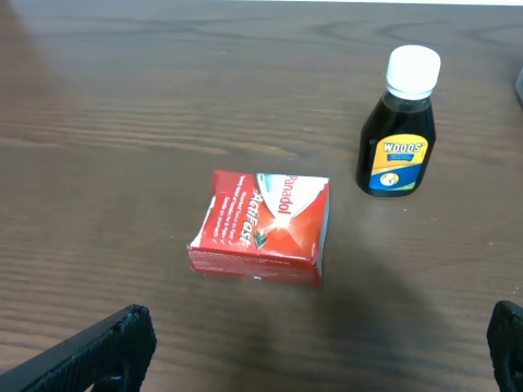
- Does the red box at (260, 227) exceed the width that fits between gripper fingers opened to 6 cm?
a. No
b. Yes
- b
- What should the robot do to move the bottle at (399, 124) to where the red box at (260, 227) is? Give the distances along the camera's left/right, up/down and forward/back.
a. left by 8.9 cm, then down by 6.6 cm, then back by 0.6 cm
b. right by 8.9 cm, then up by 6.6 cm, then back by 0.6 cm
c. right by 8.9 cm, then down by 6.6 cm, then back by 0.6 cm
d. left by 8.9 cm, then up by 6.6 cm, then back by 0.6 cm
- a
